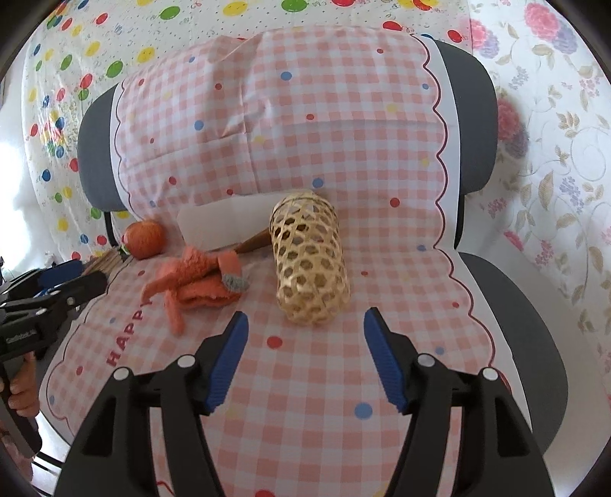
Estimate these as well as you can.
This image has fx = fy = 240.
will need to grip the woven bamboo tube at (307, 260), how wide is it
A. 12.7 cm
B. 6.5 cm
B
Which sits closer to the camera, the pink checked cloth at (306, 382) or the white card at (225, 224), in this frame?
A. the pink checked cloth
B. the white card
A
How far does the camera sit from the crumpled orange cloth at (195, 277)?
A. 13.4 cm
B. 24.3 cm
B
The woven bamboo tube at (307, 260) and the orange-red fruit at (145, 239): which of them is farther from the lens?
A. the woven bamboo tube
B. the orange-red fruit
B
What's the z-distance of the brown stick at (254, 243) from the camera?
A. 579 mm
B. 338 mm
B
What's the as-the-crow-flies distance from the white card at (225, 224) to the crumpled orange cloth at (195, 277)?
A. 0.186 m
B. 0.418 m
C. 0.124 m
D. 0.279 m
C
